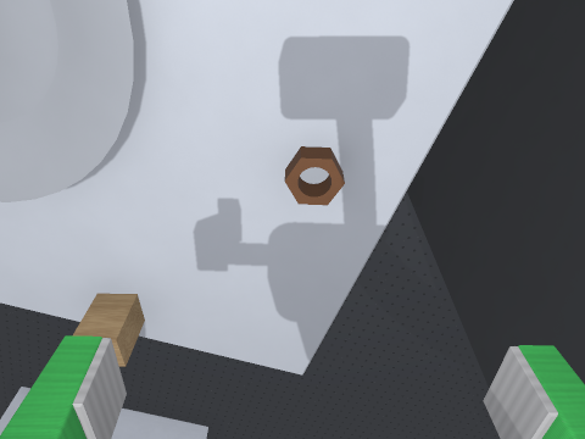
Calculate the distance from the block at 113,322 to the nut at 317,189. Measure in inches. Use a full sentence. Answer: The estimated distance from the nut at 317,189 to the block at 113,322 is 7.3 in.
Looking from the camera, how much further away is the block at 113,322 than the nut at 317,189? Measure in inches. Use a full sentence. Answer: The block at 113,322 is more remote from the camera than the nut at 317,189 by 1.6 in.
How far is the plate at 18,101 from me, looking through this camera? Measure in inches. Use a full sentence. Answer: In this image, the depth of the plate at 18,101 is roughly 9.5 in.
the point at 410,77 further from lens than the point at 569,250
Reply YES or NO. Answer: NO
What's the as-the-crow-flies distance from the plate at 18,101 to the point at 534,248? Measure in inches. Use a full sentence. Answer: A straight line from the plate at 18,101 to the point at 534,248 would be 19.4 in long.
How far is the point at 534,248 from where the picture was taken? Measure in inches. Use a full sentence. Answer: The camera is separated from the point at 534,248 by 18.2 in.
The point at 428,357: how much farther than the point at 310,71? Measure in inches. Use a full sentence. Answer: Subtracting the depth of the point at 310,71 from that of the point at 428,357 gives 54.6 in.
